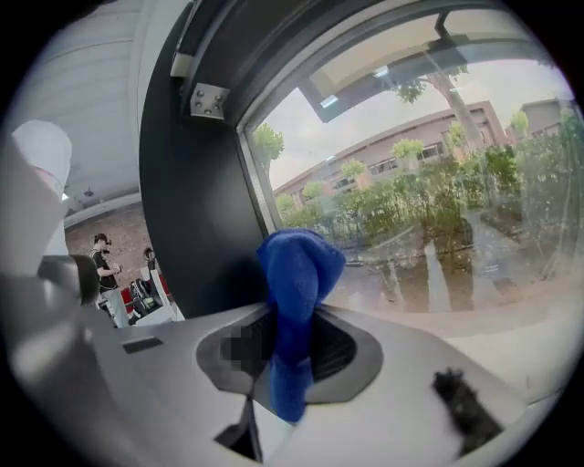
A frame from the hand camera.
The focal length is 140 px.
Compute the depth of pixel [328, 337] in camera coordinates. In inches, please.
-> 2 inches
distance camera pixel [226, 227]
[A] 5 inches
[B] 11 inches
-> [A] 5 inches
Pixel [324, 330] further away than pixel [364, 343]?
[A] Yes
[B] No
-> [A] Yes
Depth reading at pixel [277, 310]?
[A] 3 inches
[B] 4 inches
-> [A] 3 inches
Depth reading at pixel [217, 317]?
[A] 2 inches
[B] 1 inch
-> [A] 2 inches
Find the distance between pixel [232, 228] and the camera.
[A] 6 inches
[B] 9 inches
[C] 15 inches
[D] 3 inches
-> [A] 6 inches
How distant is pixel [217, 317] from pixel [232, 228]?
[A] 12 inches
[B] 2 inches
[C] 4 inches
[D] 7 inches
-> [C] 4 inches
